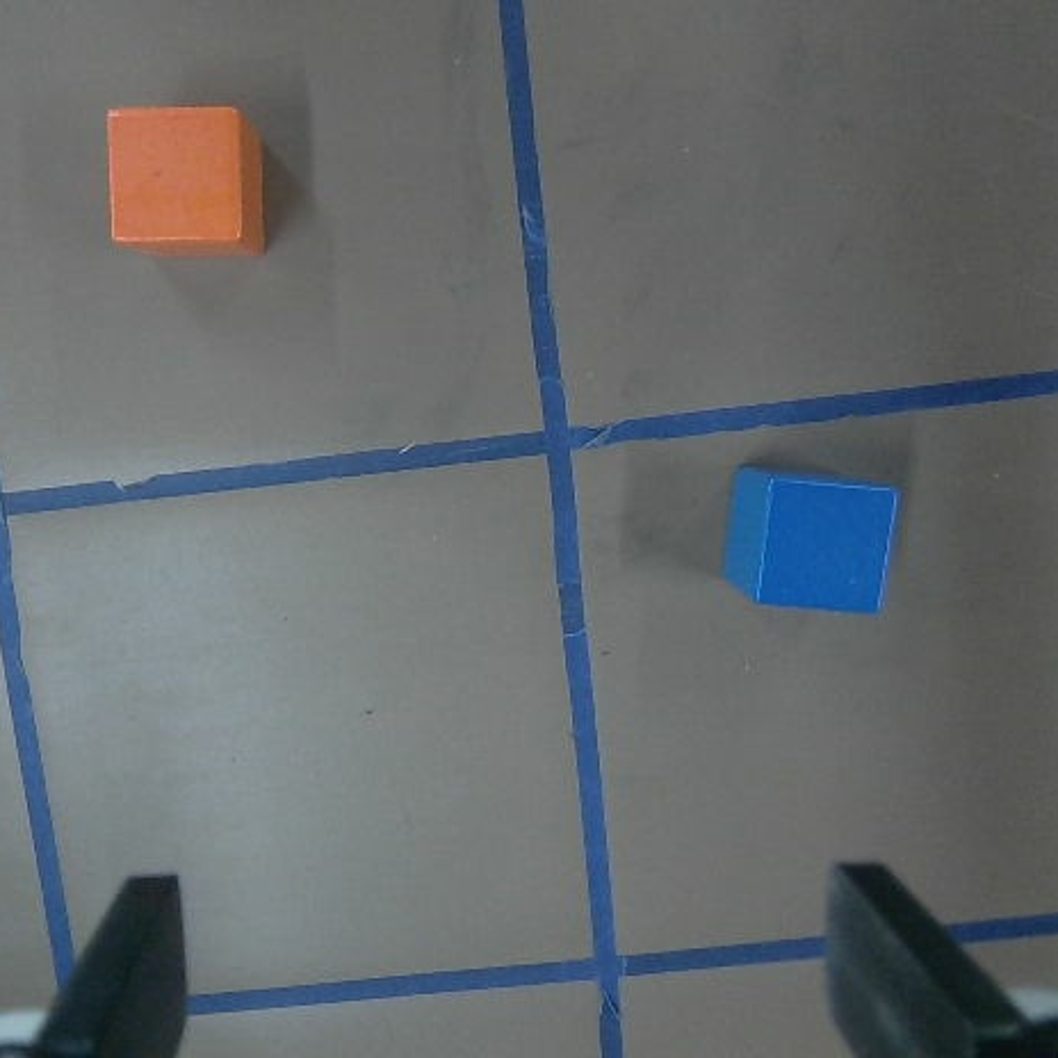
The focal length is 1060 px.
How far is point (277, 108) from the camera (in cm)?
43.5
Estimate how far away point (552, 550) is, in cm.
45.5
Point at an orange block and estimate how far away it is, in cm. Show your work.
Pixel: (183, 163)
Edge pixels: (185, 108), (185, 254)
Apparent size = 254 − 108 = 146 px
Real size ≈ 5.2 cm
Distance from the camera = focal length × real size / apparent size = 1060 × 5.2 / 146 = 37.8 cm
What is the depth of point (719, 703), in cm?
46.1
